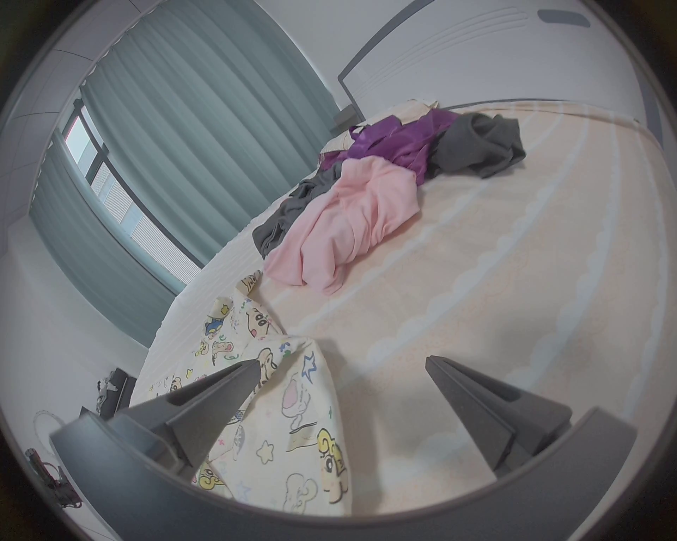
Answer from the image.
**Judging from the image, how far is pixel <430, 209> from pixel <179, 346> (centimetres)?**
66.8 cm

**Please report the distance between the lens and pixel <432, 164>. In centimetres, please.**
24.3 cm

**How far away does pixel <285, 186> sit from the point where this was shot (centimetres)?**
135.3 cm

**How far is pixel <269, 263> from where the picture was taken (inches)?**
10.3 in

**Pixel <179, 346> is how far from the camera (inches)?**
15.6 in

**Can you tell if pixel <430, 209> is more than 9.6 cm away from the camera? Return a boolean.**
true

